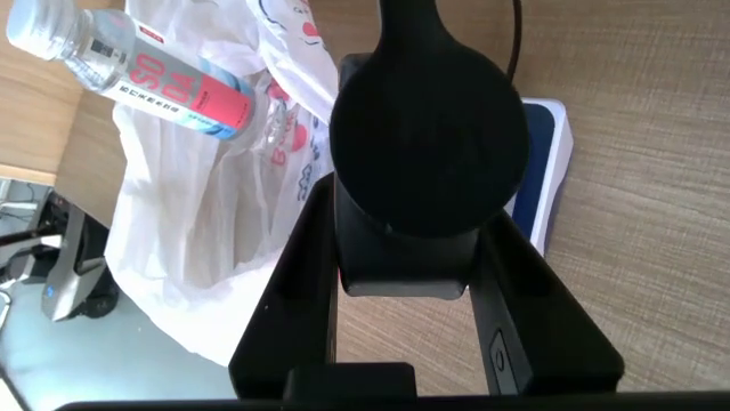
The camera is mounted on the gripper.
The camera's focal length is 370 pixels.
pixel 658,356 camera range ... 19.7 cm
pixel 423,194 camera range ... 6.7 cm
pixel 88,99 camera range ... 58.2 cm
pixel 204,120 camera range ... 30.3 cm
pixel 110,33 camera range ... 23.4 cm
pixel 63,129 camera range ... 58.8 cm
